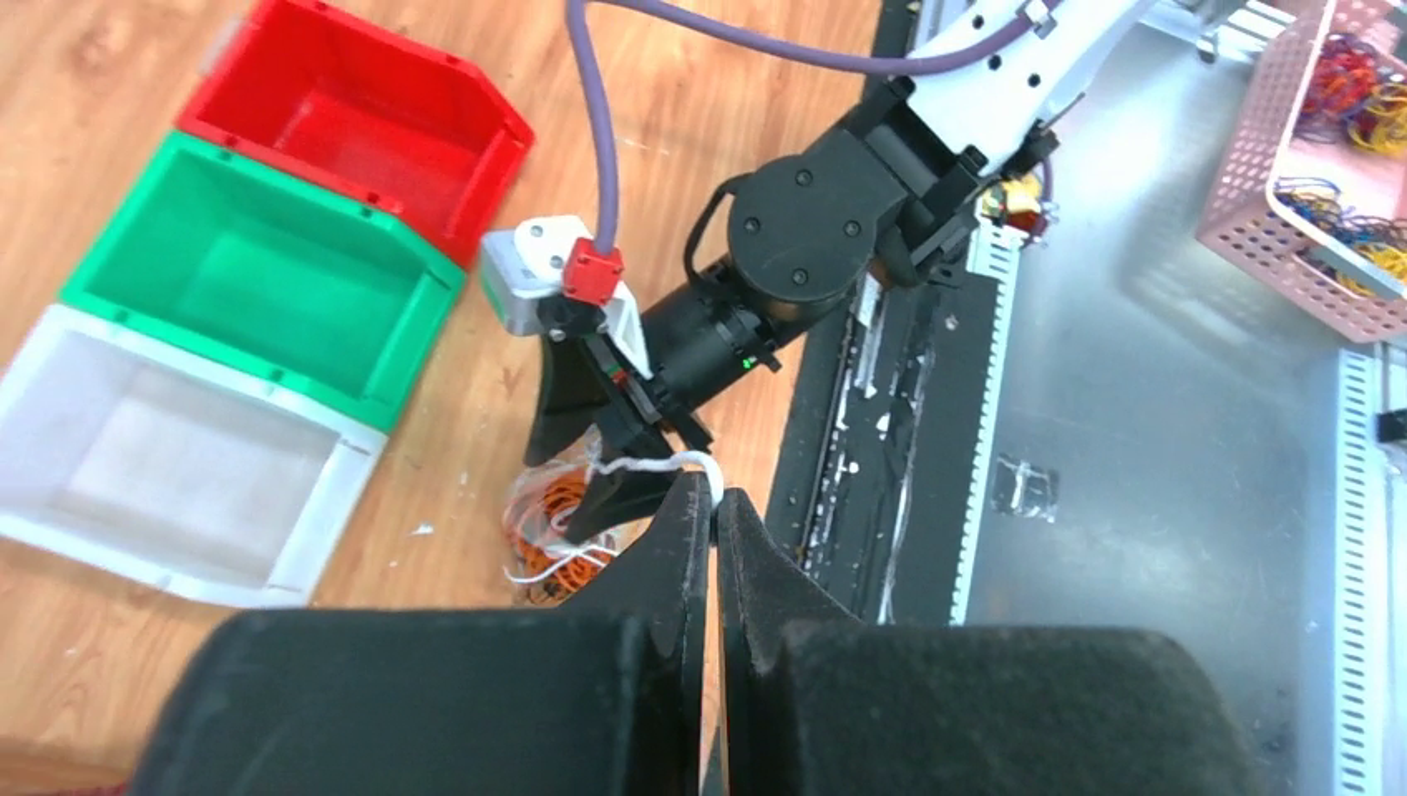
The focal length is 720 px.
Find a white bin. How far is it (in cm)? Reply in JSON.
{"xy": [183, 473], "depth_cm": 45.5}
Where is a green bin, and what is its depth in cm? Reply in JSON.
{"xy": [241, 264], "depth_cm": 49.1}
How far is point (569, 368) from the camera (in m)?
0.373
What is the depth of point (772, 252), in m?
0.276
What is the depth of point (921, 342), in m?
0.580
